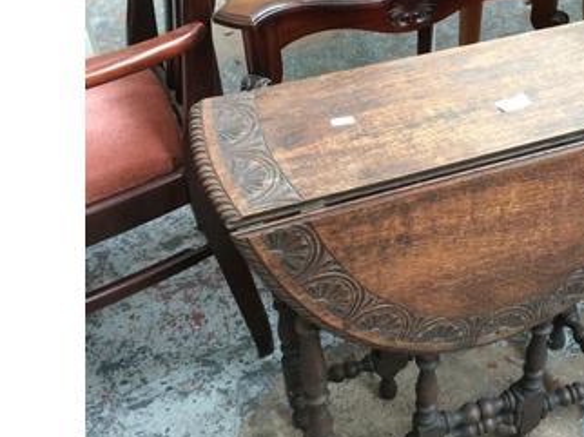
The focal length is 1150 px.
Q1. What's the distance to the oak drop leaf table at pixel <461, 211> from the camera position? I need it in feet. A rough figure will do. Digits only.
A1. 5

